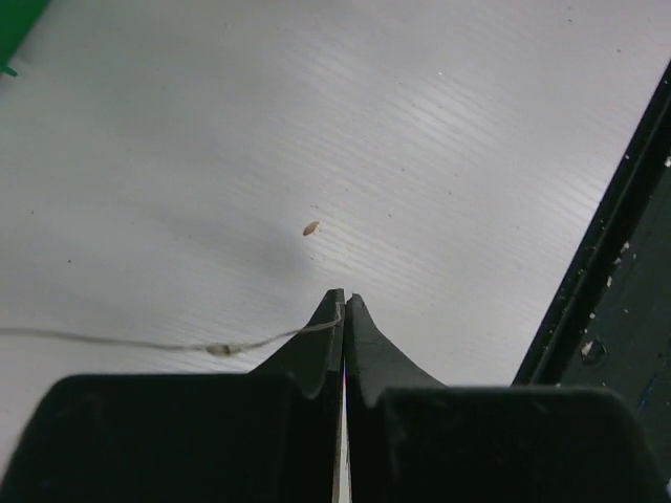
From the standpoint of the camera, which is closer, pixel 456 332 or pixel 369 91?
pixel 369 91

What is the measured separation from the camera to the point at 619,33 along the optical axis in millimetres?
219

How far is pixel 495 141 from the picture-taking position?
0.707ft

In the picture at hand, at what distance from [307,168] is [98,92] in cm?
9.5

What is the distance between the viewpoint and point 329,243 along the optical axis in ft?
0.677

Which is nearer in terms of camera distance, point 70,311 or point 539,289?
point 70,311

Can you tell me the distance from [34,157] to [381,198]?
15.6cm

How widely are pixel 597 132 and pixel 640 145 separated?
32mm

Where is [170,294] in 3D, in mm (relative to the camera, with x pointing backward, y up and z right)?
(-195, -20, -81)

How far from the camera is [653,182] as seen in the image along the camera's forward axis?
0.240 m

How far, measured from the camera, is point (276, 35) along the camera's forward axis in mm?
184

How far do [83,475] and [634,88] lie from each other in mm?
291

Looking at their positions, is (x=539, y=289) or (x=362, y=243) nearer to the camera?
(x=362, y=243)

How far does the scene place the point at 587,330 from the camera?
0.813ft

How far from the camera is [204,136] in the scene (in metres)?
0.186

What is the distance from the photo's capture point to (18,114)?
0.555 ft

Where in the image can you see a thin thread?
(126, 343)

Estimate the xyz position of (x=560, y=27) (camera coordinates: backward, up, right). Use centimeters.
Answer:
(-21.2, 11.8, 11.5)
